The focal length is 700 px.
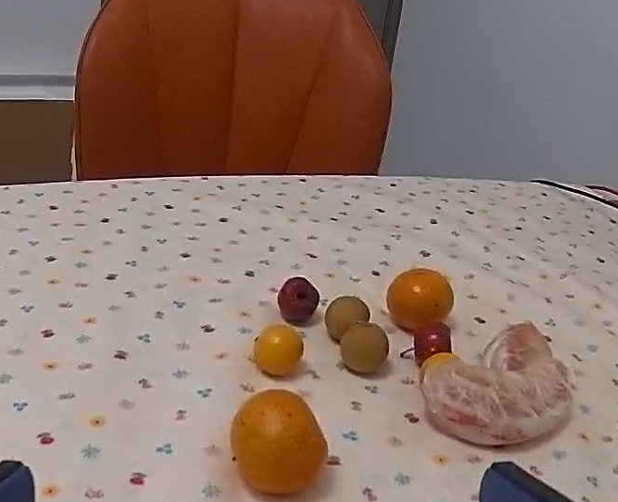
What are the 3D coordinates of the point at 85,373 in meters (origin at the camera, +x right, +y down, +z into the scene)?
(-0.112, 0.061, 0.332)

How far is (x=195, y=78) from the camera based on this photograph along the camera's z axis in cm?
106.5

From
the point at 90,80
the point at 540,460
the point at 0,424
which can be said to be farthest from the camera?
the point at 90,80

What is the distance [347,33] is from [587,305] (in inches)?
28.13

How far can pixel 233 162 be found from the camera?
1.132 metres

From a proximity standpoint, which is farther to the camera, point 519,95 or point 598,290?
point 519,95

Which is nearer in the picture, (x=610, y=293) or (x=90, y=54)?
(x=610, y=293)

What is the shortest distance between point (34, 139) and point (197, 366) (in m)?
1.549

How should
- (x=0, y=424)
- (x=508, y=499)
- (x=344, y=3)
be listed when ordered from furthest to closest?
(x=344, y=3), (x=0, y=424), (x=508, y=499)

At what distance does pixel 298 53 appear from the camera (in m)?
1.086

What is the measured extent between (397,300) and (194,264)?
0.136 m

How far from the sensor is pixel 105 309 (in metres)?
0.390

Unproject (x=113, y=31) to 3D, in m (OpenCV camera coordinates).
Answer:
(-0.282, -0.327, 0.963)

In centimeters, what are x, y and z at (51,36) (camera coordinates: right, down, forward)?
(-69.1, -59.9, 175.2)

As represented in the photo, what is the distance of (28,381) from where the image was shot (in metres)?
0.319

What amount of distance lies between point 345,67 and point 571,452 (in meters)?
0.837

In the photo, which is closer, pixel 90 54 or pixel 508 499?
pixel 508 499

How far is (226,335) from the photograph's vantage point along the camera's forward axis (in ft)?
1.261

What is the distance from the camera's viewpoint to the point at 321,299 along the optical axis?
17.31 inches

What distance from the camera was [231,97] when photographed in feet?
3.623

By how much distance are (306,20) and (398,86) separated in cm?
107.7

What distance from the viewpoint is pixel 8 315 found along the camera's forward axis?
1.207 feet

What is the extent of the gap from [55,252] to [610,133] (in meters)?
1.221
